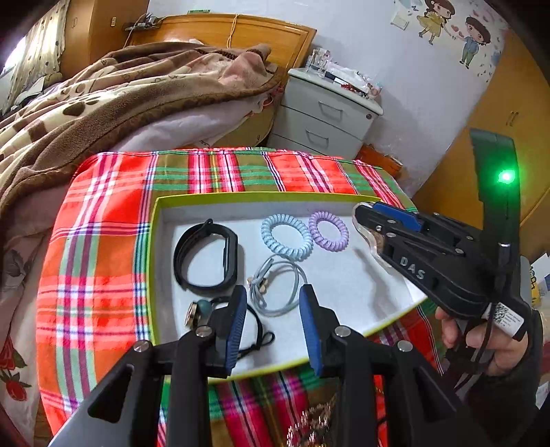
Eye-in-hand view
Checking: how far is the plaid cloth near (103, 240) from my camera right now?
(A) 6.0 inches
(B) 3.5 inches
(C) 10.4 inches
(A) 6.0 inches
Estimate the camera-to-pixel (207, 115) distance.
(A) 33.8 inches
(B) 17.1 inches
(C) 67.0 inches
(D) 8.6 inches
(B) 17.1 inches
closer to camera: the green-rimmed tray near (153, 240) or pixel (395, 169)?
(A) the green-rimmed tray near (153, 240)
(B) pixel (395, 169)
(A) the green-rimmed tray near (153, 240)
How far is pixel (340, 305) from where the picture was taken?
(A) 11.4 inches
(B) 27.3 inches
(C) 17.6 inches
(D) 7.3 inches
(D) 7.3 inches
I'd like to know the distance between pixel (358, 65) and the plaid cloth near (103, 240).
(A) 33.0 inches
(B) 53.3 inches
(B) 53.3 inches
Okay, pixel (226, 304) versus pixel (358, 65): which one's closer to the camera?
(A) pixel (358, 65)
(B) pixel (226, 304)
(B) pixel (226, 304)
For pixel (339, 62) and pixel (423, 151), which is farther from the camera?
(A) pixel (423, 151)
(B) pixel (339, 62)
(A) pixel (423, 151)
